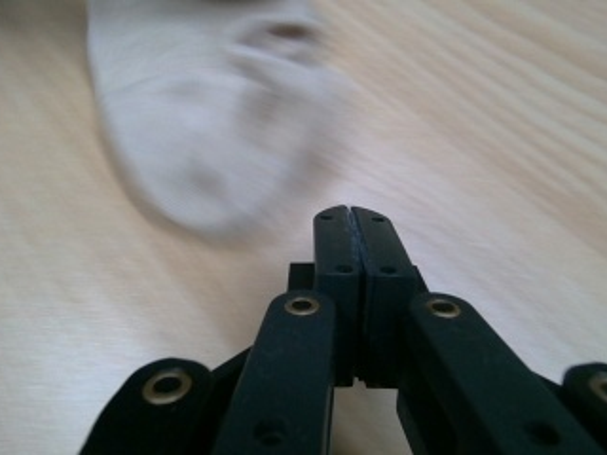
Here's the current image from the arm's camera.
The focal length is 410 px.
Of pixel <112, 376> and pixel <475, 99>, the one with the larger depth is pixel <475, 99>.
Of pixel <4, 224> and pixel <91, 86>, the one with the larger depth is pixel <91, 86>.
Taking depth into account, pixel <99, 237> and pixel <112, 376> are 0.040 metres apart.
